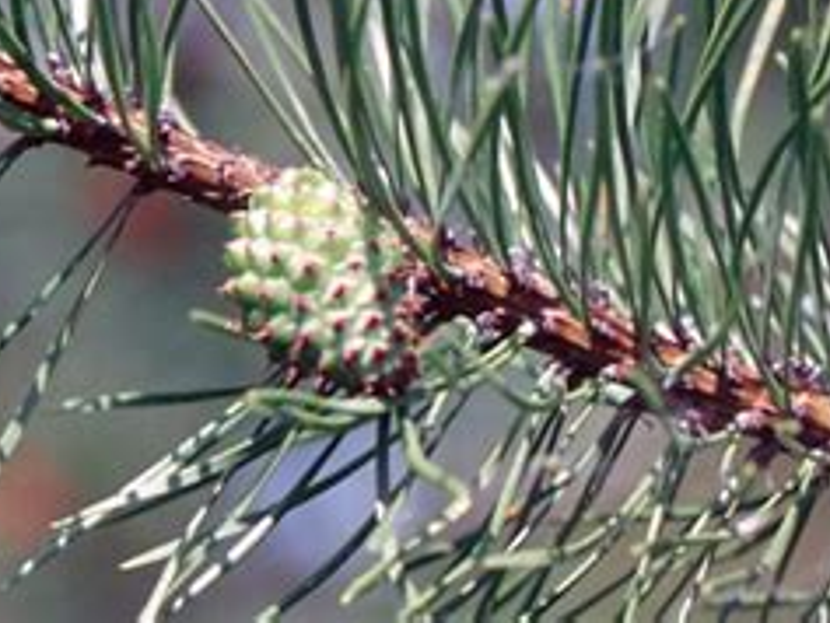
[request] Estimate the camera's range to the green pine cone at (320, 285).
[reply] Roughly 0.477 metres
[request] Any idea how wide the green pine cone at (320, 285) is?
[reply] Roughly 0.023 metres
